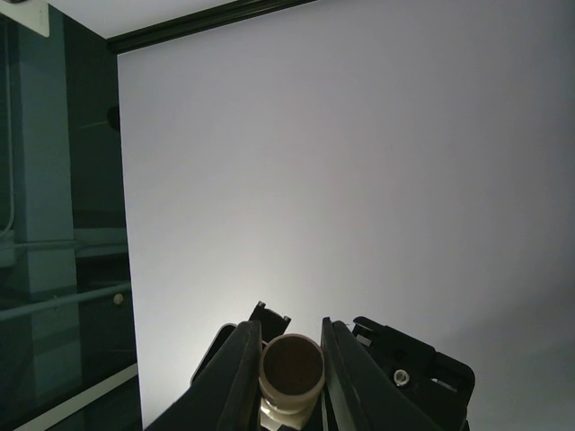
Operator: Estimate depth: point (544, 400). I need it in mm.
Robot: About 594 mm.
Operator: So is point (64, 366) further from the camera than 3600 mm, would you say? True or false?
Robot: False
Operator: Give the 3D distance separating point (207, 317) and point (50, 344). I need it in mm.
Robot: It comes to 1725 mm.
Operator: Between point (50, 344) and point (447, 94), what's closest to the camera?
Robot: Point (447, 94), it seems.
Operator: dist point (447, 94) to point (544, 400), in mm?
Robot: Just about 564 mm.
